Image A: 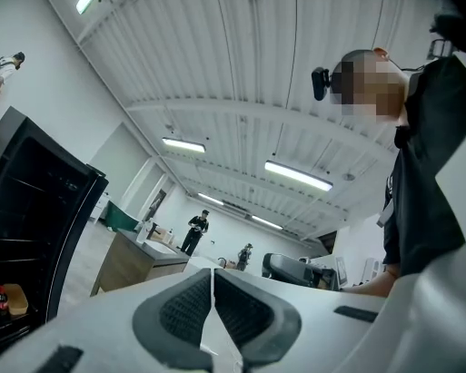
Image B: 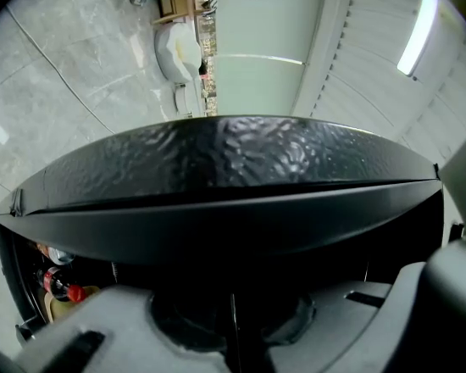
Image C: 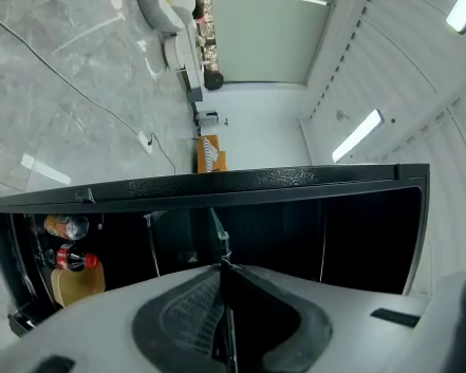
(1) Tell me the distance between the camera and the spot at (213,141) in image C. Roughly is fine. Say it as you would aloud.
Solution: three hundred thirteen centimetres
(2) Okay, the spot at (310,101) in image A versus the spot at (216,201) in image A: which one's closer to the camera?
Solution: the spot at (310,101) in image A
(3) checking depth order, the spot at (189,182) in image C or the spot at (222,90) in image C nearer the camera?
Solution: the spot at (189,182) in image C
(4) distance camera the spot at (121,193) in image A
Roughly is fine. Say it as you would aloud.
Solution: three hundred seventeen centimetres
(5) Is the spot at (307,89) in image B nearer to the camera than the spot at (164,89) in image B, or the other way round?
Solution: the spot at (164,89) in image B
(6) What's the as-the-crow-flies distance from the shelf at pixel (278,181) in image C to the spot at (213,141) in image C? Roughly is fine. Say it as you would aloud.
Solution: three hundred fourteen centimetres
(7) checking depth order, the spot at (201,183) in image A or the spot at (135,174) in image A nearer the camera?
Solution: the spot at (135,174) in image A
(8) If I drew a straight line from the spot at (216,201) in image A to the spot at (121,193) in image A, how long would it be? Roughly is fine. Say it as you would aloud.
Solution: three hundred eight centimetres
